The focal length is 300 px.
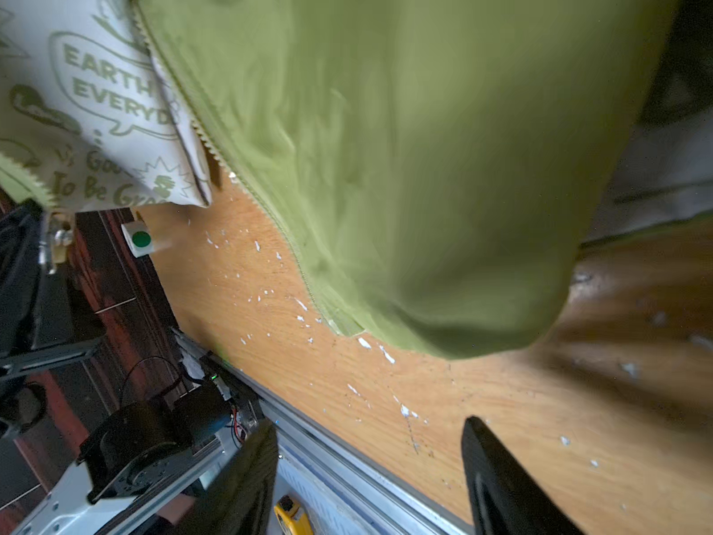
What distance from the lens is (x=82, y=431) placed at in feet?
1.905

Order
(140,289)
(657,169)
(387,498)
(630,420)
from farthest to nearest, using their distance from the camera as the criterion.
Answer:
1. (140,289)
2. (387,498)
3. (630,420)
4. (657,169)

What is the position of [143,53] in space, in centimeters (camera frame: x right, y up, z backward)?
(-10.9, 10.3, -15.7)

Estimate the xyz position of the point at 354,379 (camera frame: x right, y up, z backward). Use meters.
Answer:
(0.000, -0.068, -0.196)

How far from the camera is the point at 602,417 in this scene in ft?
0.309

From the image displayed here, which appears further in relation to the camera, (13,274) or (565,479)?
(13,274)

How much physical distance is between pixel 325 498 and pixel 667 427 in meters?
0.298

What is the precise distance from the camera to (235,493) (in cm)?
7.4

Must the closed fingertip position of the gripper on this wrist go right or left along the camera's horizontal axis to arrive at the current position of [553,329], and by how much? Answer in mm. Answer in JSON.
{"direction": "right", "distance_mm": 62}

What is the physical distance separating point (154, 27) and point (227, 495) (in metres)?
0.183

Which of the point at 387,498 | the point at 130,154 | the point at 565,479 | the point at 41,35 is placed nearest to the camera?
the point at 565,479

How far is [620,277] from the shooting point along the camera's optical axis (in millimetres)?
78

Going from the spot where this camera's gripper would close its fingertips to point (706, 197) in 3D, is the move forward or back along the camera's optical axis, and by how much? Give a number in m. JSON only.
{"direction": "back", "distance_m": 0.033}

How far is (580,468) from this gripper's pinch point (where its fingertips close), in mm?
82

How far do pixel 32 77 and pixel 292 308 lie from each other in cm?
18.0

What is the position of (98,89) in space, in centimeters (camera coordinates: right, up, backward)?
(-13.8, 8.9, -16.4)

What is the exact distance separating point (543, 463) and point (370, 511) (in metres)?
0.179

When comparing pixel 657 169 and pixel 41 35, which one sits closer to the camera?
pixel 657 169

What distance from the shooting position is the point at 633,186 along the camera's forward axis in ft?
0.228

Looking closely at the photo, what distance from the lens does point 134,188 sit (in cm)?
20.6

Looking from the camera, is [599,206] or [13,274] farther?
[13,274]

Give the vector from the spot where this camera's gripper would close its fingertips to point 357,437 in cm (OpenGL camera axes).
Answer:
(-0.1, -6.7, -12.7)

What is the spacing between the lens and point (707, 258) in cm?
6.6

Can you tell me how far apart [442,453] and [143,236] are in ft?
1.774

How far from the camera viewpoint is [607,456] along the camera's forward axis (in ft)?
0.319

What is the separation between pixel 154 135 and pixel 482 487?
0.738ft

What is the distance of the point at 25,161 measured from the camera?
0.526 feet
